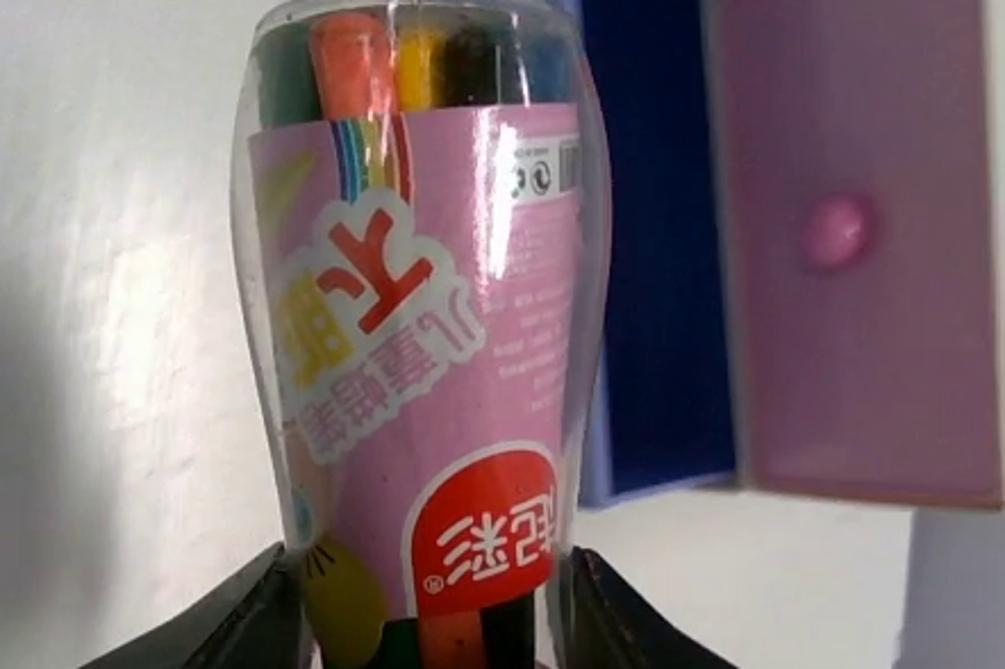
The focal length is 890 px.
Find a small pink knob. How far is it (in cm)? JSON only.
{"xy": [840, 228], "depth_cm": 23.7}
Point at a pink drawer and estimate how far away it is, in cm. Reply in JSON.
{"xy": [853, 139], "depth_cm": 24.0}
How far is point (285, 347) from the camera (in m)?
0.109
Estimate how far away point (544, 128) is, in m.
0.102
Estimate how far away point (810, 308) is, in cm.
25.2
